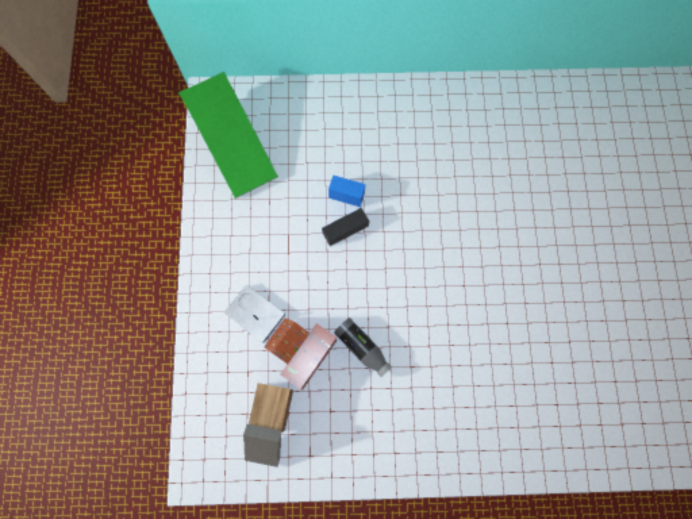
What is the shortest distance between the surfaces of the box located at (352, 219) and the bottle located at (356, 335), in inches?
6.3

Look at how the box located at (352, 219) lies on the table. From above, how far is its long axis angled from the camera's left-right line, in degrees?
29

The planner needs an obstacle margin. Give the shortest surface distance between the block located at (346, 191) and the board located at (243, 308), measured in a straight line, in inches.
10.1

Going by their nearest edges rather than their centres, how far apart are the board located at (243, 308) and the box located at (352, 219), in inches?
6.7

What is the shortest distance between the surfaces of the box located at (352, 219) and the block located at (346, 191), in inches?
0.5

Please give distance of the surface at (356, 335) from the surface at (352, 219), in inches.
9.5

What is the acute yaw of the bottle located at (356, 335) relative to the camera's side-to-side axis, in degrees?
46

